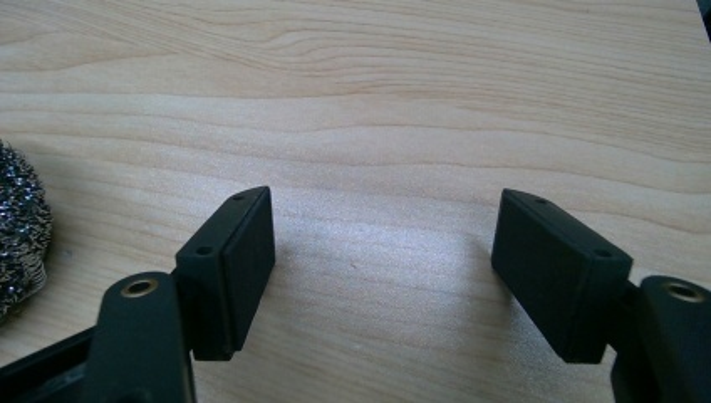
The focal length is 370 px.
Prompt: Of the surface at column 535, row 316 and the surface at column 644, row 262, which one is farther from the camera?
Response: The surface at column 644, row 262.

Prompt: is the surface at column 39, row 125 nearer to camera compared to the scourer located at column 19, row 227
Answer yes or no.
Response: No.

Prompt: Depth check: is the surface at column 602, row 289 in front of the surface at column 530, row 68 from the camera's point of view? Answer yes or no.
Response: Yes.

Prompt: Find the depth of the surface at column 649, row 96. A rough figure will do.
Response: 14 cm.

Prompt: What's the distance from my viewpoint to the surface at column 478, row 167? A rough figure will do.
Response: 12 cm.

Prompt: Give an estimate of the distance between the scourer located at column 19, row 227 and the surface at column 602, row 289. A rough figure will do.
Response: 13 cm.

